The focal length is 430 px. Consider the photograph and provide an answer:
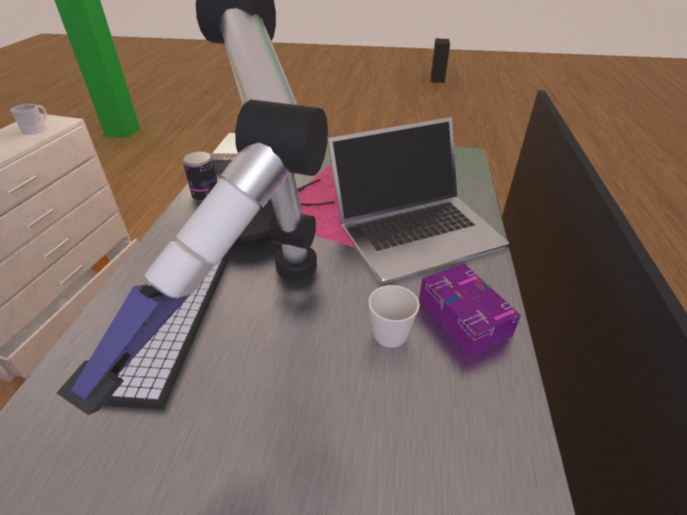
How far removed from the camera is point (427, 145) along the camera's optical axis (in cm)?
107.3

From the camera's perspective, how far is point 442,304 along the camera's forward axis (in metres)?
0.79

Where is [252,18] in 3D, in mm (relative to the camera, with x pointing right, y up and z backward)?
(-105, 277, -500)

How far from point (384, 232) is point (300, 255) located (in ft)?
0.77

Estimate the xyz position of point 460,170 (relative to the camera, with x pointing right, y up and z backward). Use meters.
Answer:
(0.346, 0.257, -1.275)

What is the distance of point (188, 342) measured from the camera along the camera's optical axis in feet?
2.50

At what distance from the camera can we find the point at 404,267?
0.92m

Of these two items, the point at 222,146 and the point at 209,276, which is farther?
the point at 222,146

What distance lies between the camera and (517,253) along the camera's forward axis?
131.8 cm

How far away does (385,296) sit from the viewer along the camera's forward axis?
2.568 feet

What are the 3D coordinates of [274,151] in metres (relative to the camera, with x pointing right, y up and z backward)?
(-0.067, 0.103, -0.420)

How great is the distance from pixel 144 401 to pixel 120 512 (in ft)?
0.51

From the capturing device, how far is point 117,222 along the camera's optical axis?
189.5 centimetres

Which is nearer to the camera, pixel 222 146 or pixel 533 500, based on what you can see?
pixel 533 500

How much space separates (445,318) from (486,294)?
8.7cm

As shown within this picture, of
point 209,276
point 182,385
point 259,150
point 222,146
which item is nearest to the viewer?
point 259,150

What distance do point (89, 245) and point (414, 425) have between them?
162.5 cm

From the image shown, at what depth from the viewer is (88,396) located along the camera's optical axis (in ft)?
1.32

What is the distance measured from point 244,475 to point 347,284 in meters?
0.41

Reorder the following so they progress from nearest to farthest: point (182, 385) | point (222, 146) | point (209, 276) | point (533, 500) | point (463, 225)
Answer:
1. point (533, 500)
2. point (182, 385)
3. point (209, 276)
4. point (463, 225)
5. point (222, 146)

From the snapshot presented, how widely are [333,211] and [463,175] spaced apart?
41.7 cm

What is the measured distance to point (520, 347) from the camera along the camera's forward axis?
77.3 cm
